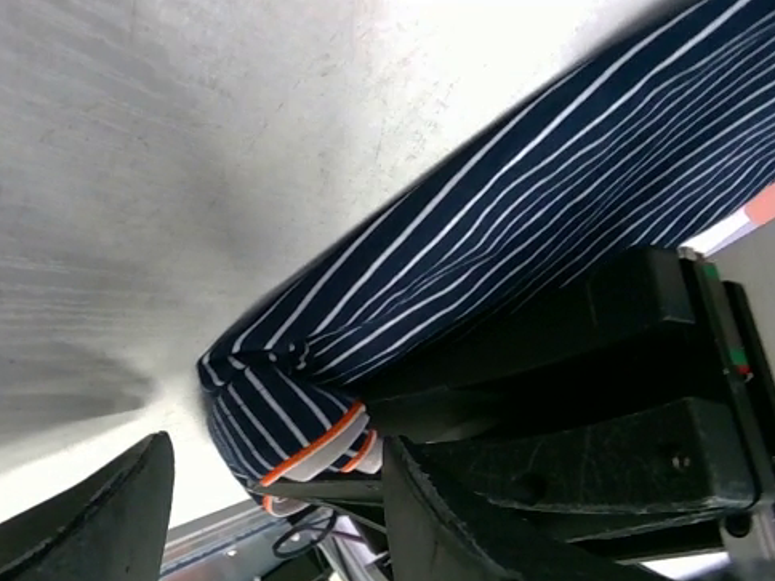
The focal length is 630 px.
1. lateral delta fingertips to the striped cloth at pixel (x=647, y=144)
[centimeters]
Right by 9.1 centimetres
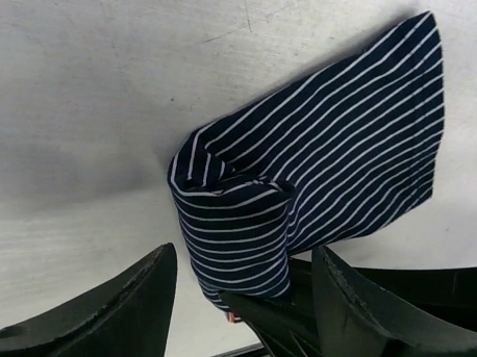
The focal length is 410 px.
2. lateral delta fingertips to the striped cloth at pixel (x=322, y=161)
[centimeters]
Right by 3.5 centimetres
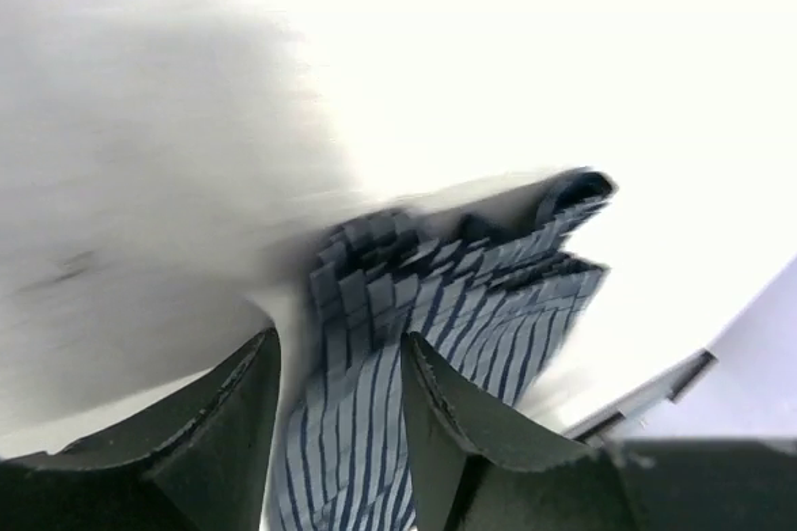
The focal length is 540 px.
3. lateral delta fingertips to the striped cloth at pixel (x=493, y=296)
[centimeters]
Right by 5.0 centimetres
